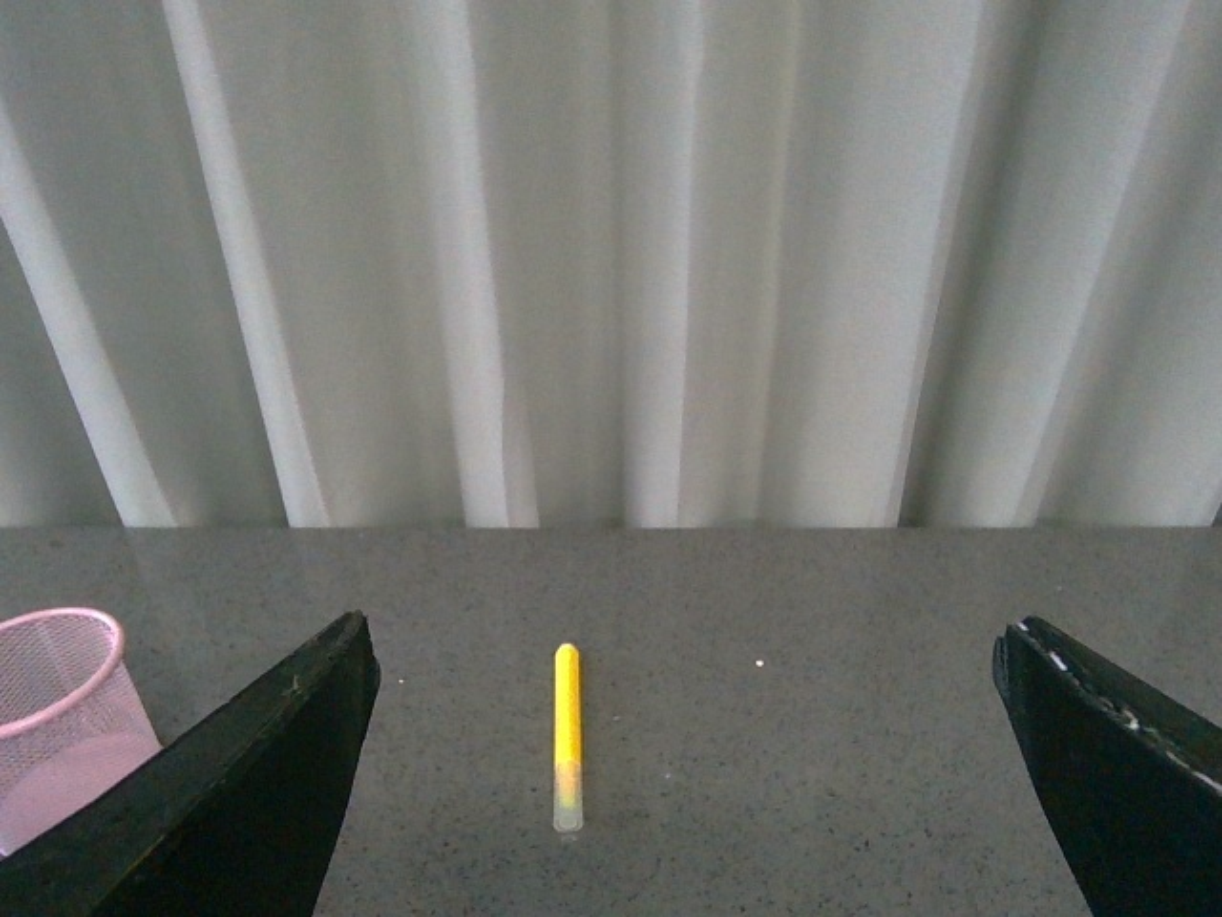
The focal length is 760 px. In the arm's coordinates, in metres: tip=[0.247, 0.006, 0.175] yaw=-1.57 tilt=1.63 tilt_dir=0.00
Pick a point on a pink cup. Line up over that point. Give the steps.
Pink cup: pixel (62, 717)
Spot straight below the gripper: below the picture
Gap right in the picture ≈ -0.274 m
Gap up in the picture ≈ 0.186 m
Picture right, in the arm's axes = (cos(yaw), sin(yaw)) = (cos(-1.57), sin(-1.57)) = (0.001, -1.000)
Picture up, in the arm's axes = (-sin(yaw), cos(yaw)) = (1.000, 0.001)
Move = gap right × picture right + gap up × picture up = -0.274 × (0.001, -1.000) + 0.186 × (1.000, 0.001) = (0.186, 0.274) m
Goal = tip + move = (0.247, 0.006) + (0.186, 0.274) = (0.433, 0.280) m
Distance to move = √(0.186² + 0.274²) = 0.331 m
Lined up already (within 0.02 m)? 0.331 ≥ 0.02, so no
